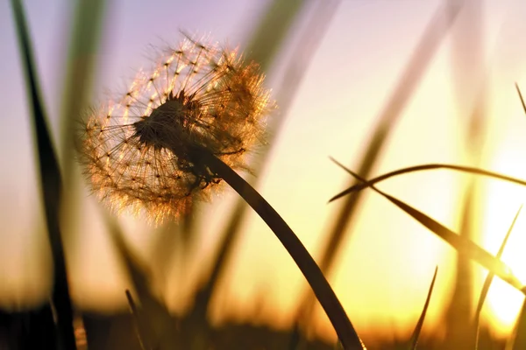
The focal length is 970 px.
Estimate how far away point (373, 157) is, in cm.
30.5
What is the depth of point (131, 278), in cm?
29.8
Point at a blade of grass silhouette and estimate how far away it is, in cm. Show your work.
Position in the image: (452, 238)
Opposite edges: (333, 159), (524, 287)
Size in the image = √((524 − 333)² + (287 − 159)²) = 230 px
True size ≈ 5.5 cm
Distance = focal length × true size ÷ size in the image = 970 × 5.5 ÷ 230 = 23.2 cm
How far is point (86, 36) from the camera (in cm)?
25.4
